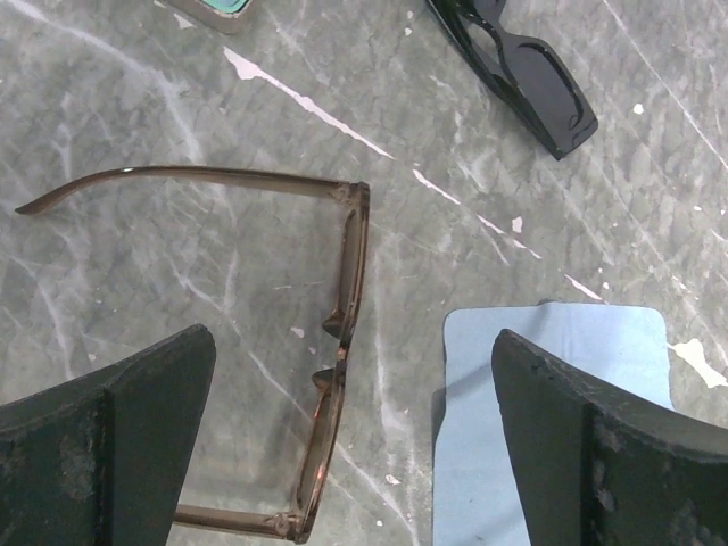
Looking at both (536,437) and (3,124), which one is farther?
(3,124)

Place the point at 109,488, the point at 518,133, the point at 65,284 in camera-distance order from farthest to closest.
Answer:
the point at 518,133, the point at 65,284, the point at 109,488

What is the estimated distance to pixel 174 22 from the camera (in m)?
0.246

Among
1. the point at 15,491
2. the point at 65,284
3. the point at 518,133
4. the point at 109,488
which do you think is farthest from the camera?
the point at 518,133

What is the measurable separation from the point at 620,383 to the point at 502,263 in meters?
0.091

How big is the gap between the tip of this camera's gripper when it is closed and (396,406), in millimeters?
100

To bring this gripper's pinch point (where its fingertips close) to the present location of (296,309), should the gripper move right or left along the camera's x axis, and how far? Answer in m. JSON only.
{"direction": "left", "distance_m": 0.028}

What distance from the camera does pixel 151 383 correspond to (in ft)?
0.351

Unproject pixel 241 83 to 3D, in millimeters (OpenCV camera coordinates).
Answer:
(-61, -95, 248)

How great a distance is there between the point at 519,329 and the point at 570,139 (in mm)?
107

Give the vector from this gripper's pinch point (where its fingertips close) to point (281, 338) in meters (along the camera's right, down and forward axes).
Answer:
(-0.035, 0.012, 0.082)

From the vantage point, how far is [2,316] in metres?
0.211

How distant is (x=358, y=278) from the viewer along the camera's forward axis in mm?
242

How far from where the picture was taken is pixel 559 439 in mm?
95

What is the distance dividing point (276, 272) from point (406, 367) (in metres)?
0.078

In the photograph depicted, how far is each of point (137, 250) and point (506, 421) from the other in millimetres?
178

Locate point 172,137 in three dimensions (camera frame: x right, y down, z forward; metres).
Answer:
(-0.092, -0.065, 0.237)

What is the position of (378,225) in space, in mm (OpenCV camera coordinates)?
(7, -24, 249)

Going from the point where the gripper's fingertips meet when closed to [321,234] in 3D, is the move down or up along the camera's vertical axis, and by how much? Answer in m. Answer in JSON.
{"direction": "up", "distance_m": 0.037}

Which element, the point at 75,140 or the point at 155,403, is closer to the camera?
the point at 155,403

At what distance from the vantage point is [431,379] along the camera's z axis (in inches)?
9.49

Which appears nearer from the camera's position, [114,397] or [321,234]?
[114,397]

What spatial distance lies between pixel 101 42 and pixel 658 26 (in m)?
0.322

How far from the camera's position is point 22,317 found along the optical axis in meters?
0.213

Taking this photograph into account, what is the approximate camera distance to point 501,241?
26.0 cm

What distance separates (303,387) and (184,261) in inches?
3.17

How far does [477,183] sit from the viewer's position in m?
0.263
